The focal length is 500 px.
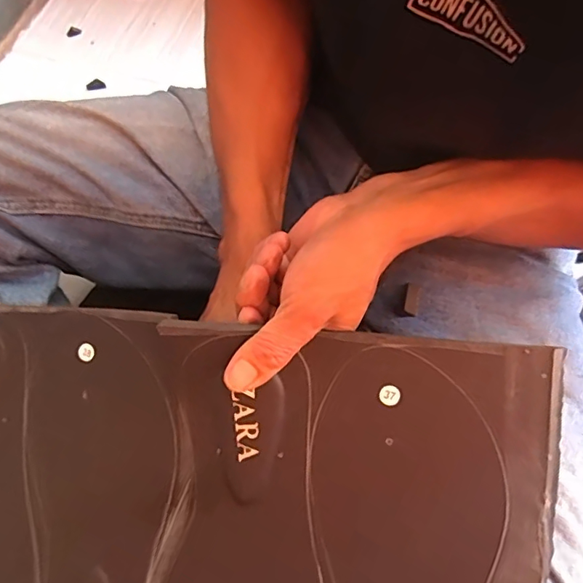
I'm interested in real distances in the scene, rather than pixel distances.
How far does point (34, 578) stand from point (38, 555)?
14 millimetres

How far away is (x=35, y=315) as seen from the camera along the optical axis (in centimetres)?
31.2

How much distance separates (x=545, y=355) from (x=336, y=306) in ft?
0.352

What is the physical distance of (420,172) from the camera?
0.294 m

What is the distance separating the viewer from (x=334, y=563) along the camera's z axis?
28.3cm

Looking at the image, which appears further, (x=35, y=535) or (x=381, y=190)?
(x=35, y=535)

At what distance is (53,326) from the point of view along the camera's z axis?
0.309 metres

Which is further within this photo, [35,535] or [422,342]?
[35,535]

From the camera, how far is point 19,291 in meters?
0.366

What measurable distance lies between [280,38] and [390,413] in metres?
0.242

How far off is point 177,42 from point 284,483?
621mm

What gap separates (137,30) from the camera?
683mm

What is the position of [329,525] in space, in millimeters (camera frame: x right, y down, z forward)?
(21, 128, 282)

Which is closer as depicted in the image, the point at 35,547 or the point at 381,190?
the point at 381,190

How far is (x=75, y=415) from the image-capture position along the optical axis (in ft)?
1.015

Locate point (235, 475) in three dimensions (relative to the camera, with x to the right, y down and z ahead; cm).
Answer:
(-3.2, 10.3, 28.7)

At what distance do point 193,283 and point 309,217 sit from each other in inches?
7.04

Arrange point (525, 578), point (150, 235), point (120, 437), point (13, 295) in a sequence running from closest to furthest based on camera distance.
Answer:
1. point (525, 578)
2. point (120, 437)
3. point (13, 295)
4. point (150, 235)

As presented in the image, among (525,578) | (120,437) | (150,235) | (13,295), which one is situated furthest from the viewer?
(150,235)

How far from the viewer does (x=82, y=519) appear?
1.011 ft

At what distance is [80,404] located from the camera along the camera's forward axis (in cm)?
30.8

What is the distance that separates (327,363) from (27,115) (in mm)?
295

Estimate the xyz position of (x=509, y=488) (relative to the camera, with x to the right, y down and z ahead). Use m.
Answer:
(0.111, 0.101, 0.265)
